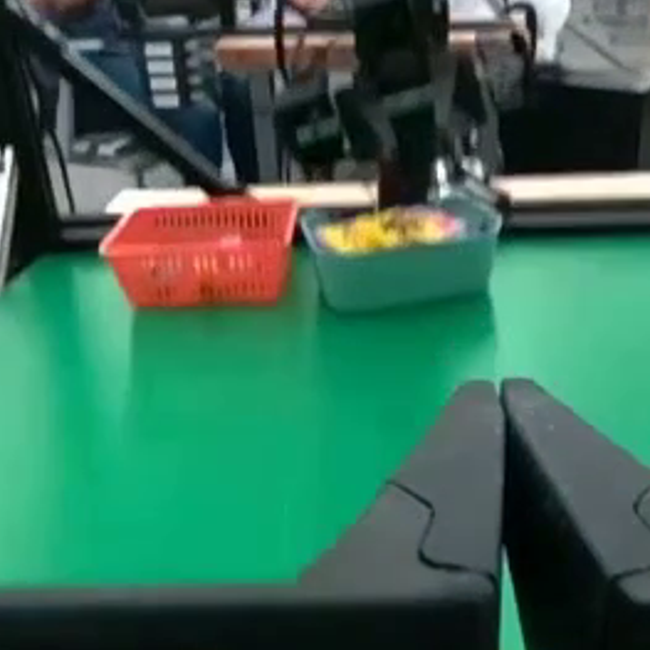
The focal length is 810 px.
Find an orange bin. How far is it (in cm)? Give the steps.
Location: (198, 255)
Opposite edges: (102, 255), (290, 249)
Size in the image = sqrt((290 - 102)**2 + (255 - 249)**2) = 188 px
Physical size ~ 16.1 cm
Depth = focal length * physical size / size in the image = 810 * 16.1 / 188 = 69.4 cm
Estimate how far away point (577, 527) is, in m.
0.07
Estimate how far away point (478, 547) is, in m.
0.06
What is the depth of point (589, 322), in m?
0.64
